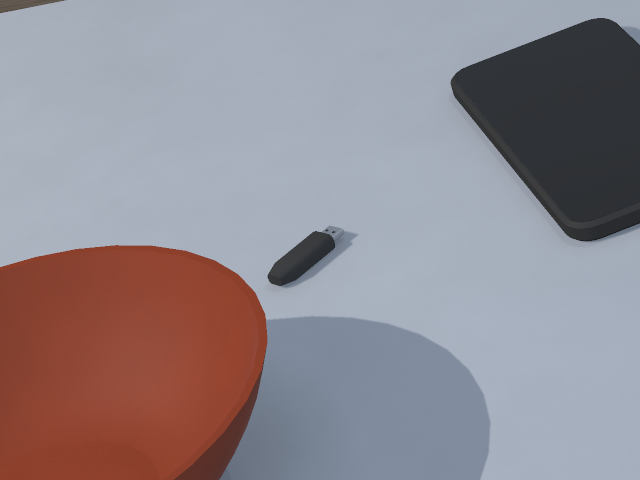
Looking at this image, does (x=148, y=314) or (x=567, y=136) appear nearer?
(x=148, y=314)

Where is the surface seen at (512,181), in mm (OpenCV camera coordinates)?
(72, -22, 833)

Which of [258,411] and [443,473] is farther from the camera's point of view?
[258,411]

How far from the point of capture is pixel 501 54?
90.6 cm

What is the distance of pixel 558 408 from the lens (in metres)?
0.704

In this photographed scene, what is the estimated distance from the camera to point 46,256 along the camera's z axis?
0.778m

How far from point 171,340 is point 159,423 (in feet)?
0.095

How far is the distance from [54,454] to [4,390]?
0.112ft

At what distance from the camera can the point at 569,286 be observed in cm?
76.2

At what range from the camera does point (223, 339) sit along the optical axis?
2.406 ft

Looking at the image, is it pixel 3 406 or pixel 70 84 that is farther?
pixel 70 84

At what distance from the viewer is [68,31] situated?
1076 mm

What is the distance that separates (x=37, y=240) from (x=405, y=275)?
179 millimetres

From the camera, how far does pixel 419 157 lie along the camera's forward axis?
0.869 m

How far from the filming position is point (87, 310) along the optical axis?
774 millimetres

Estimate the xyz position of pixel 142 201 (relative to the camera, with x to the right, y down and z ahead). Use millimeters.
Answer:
(-72, -16, 904)

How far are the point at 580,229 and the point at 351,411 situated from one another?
4.35 inches
